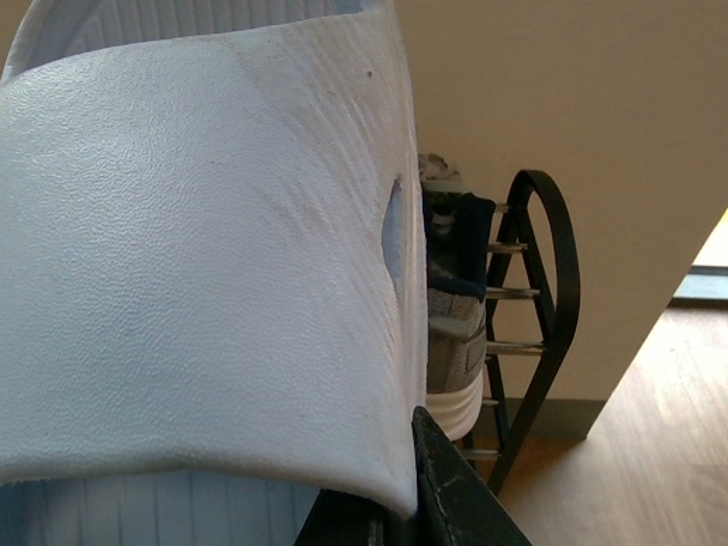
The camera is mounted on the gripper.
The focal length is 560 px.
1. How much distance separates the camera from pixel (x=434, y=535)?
Its depth is about 70 millimetres.
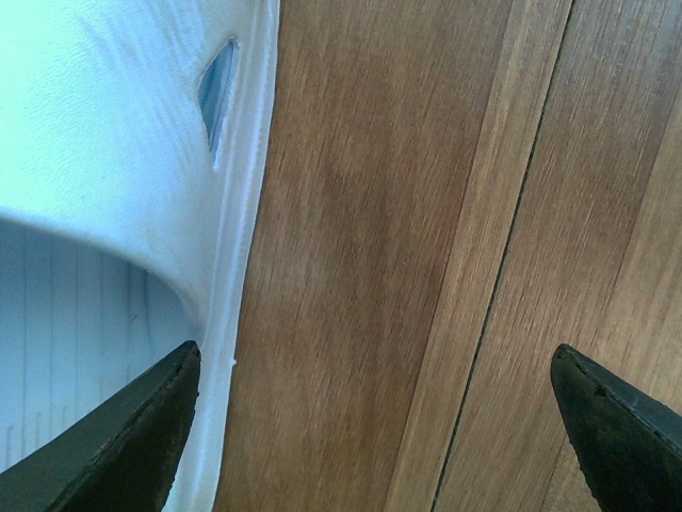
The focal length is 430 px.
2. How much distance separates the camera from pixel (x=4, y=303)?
Its depth is about 128 millimetres.
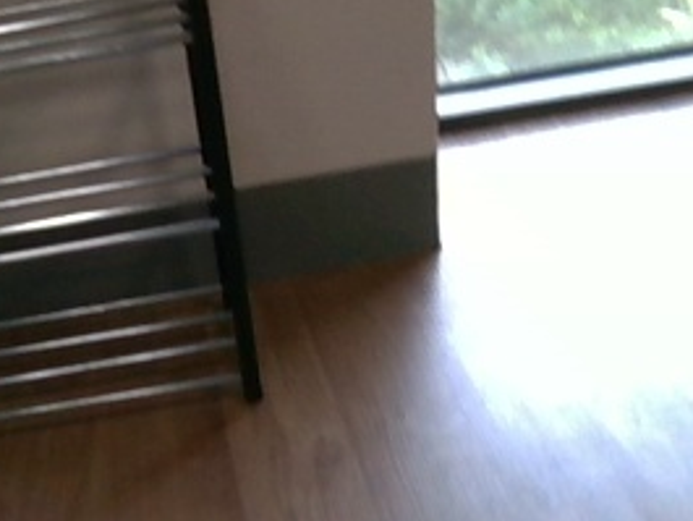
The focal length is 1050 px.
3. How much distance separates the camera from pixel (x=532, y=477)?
Its depth is about 854 millimetres.
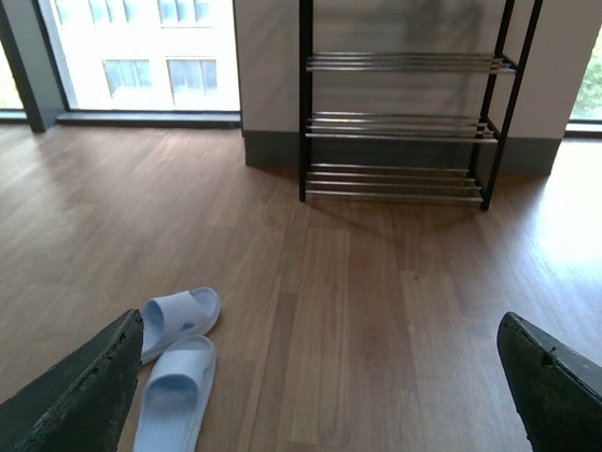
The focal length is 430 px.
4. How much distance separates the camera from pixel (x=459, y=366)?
Its depth is about 715 millimetres.
